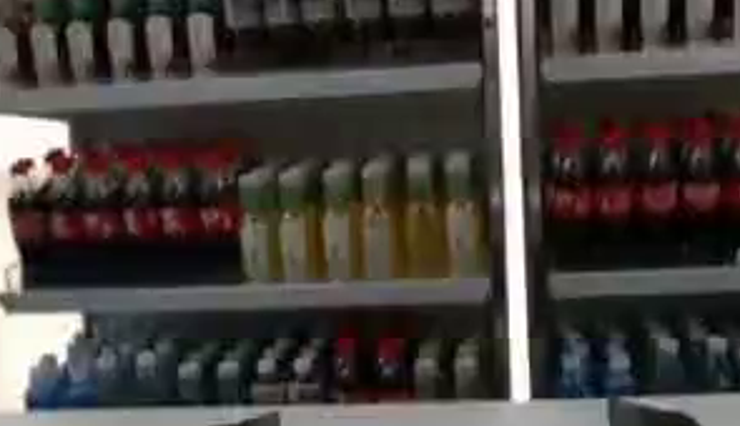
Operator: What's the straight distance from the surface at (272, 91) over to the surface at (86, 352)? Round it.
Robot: A straight line from the surface at (272, 91) to the surface at (86, 352) would be 0.7 metres long.
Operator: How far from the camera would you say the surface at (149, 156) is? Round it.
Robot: In this image, the depth of the surface at (149, 156) is roughly 1.6 metres.
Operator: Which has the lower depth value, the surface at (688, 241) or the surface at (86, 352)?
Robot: Checking the surface at (688, 241) against the surface at (86, 352), the one with less depth is the surface at (688, 241).
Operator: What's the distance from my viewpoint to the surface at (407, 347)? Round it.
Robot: The distance between the lens and the surface at (407, 347) is 1.5 metres.
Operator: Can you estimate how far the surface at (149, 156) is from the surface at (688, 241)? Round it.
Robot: The Euclidean distance from the surface at (688, 241) to the surface at (149, 156) measures 1.0 metres.
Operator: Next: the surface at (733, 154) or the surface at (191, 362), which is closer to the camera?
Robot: When the surface at (733, 154) and the surface at (191, 362) are compared by distance to the camera, the closer is the surface at (733, 154).
